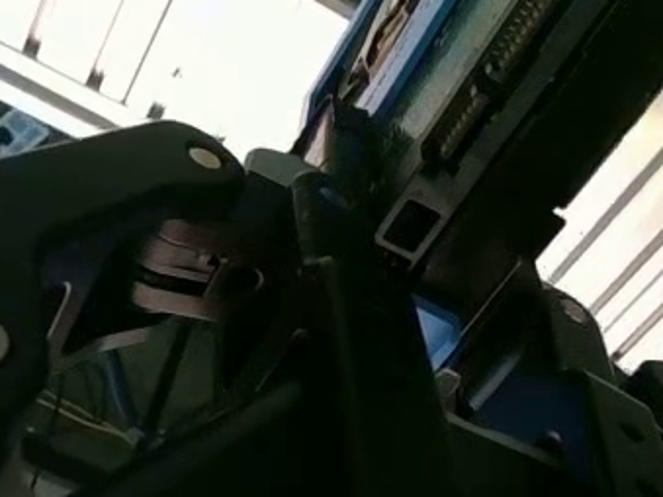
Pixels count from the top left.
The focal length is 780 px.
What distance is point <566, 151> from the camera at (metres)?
Approximately 0.117 m
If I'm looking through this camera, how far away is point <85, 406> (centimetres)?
Approximately 170.3 cm
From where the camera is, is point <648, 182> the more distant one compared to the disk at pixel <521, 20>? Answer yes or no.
Yes
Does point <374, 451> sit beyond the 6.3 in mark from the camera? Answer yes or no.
No
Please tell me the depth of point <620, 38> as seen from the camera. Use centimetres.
Approximately 10.7 cm
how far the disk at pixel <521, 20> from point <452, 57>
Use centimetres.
Approximately 2.0 cm
